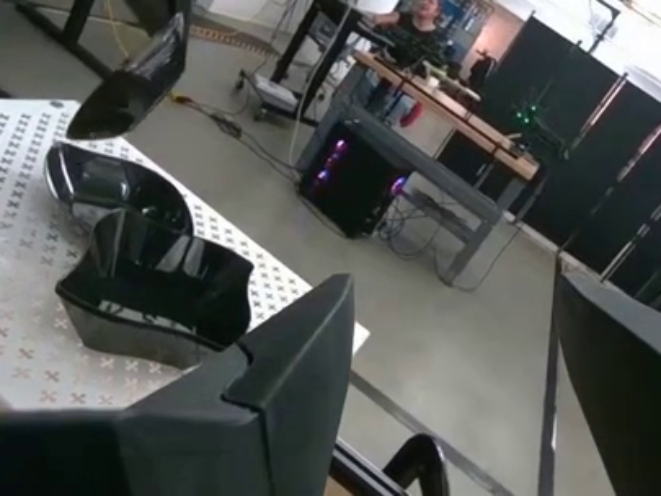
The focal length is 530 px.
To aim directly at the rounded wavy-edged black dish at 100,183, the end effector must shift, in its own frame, down.
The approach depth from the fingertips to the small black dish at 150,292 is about 16 cm.
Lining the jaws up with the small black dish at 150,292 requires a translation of 16 cm left and 10 cm down.
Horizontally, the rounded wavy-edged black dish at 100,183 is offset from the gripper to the left.
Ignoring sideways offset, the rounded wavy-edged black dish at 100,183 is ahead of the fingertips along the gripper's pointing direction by 22 cm.
